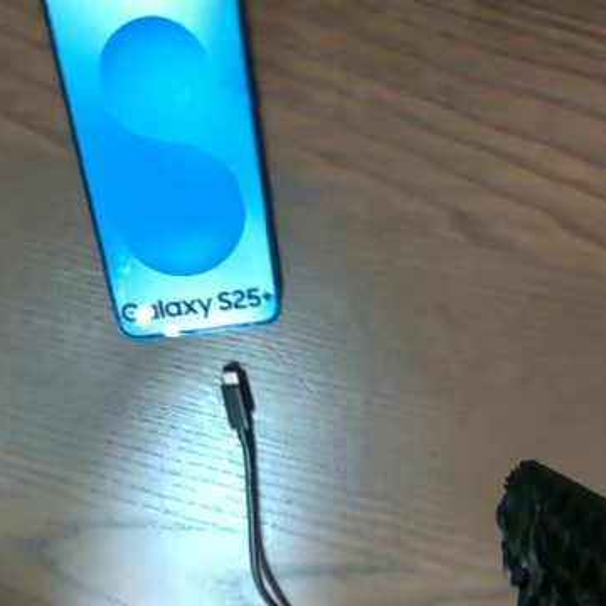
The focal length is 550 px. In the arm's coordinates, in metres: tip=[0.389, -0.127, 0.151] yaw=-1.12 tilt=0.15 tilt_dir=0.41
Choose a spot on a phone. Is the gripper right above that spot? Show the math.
Phone: at (150, 53)
Spot straight below the gripper: (239, 278)
Gap right in the picture ≈ -0.034 m
Gap up in the picture ≈ 0.088 m
Picture right, in the arm's axes = (cos(yaw), sin(yaw)) = (cos(-1.12), sin(-1.12)) = (0.436, -0.900)
Picture up, in the arm's axes = (-sin(yaw), cos(yaw)) = (0.900, 0.436)
Move = gap right * picture right + gap up * picture up = -0.034 * (0.436, -0.900) + 0.088 * (0.900, 0.436) = (0.064, 0.069) m
Goal = tip + move = (0.389, -0.127) + (0.064, 0.069) = (0.453, -0.058) m
Length of the move = sqrt(0.064^2 + 0.069^2) = 0.094 m
Lined up (within 0.02 m)? 0.094 >= 0.02, so no
